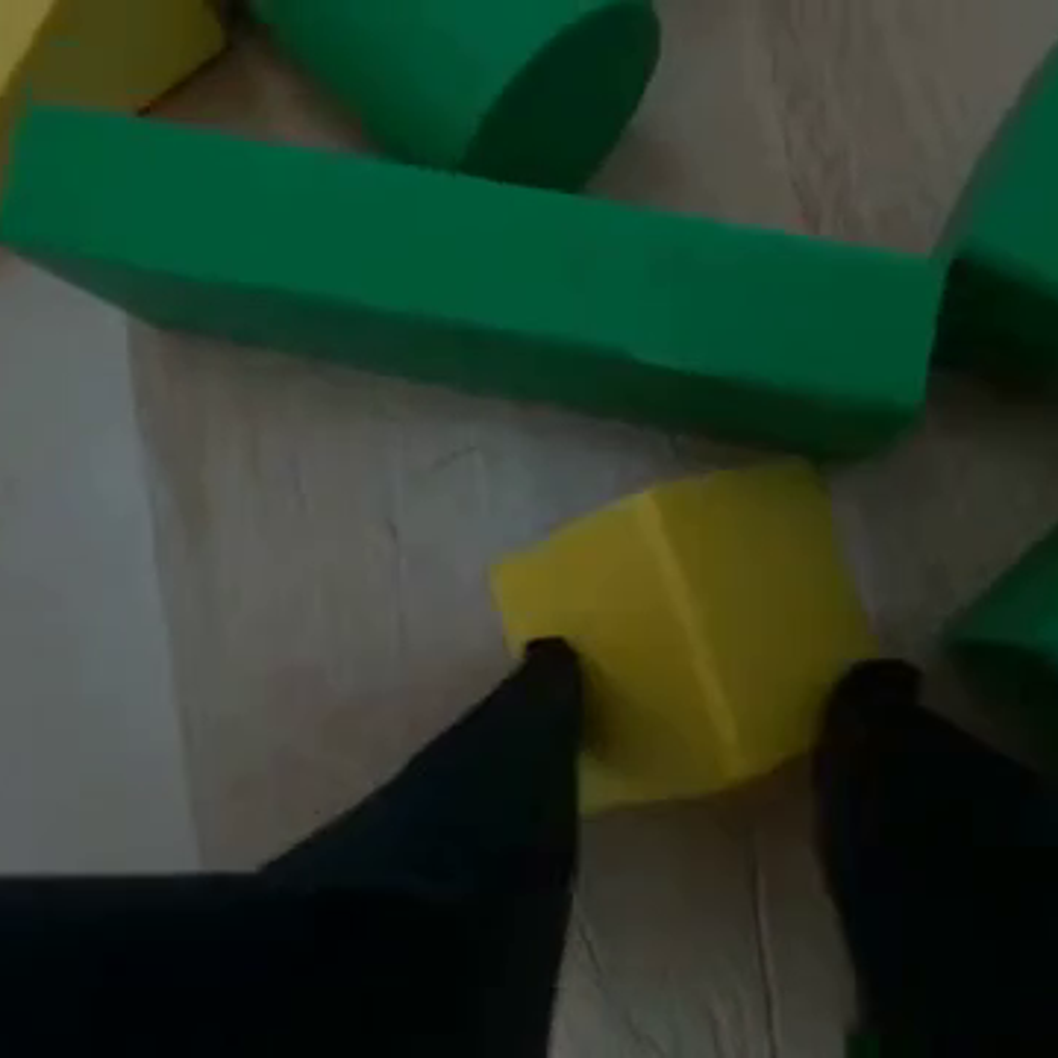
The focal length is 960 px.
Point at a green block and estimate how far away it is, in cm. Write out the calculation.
Pixel: (442, 277)
Opposite edges: (5, 202), (925, 367)
Size in the image = √((925 − 5)² + (367 − 202)²) = 935 px
Actual size ≈ 8.6 cm
Depth = focal length × actual size ÷ size in the image = 960 × 8.6 ÷ 935 = 8.8 cm
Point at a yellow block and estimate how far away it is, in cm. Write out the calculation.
Pixel: (692, 586)
Opposite edges: (642, 496), (737, 780)
Size in the image = √((737 − 642)² + (780 − 496)²) = 299 px
Actual size ≈ 2.9 cm
Depth = focal length × actual size ÷ size in the image = 960 × 2.9 ÷ 299 = 9.3 cm
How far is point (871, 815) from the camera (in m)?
0.083
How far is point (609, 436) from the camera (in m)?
0.115
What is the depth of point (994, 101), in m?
0.115
